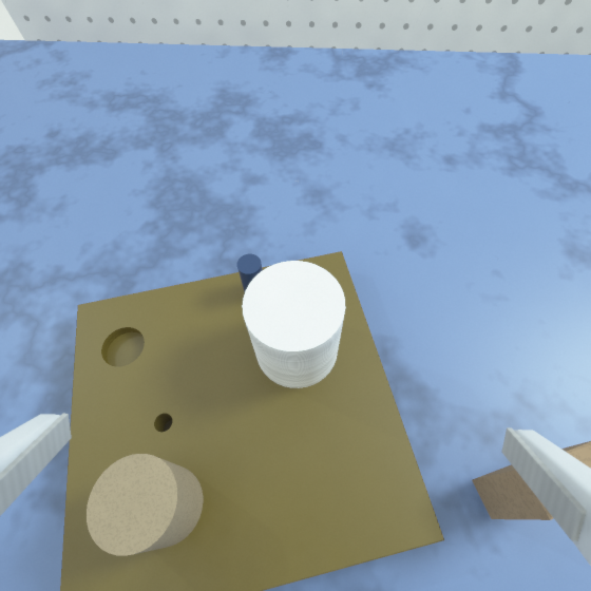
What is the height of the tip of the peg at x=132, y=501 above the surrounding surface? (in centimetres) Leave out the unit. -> 3.7
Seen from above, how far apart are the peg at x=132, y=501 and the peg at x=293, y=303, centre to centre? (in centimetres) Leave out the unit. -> 9.0
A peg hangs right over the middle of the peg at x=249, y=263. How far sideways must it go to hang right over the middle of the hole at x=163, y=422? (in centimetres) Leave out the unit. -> 8.2
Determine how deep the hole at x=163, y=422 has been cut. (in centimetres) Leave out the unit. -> 1.4
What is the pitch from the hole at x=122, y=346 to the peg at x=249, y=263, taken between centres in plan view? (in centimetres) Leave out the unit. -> 7.5
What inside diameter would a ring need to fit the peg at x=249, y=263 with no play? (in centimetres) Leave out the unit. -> 1.2
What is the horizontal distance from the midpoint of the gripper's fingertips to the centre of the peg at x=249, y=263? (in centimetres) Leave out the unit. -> 9.6
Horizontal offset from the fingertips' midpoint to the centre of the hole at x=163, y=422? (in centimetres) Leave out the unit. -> 6.6
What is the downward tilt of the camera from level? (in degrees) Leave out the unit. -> 60
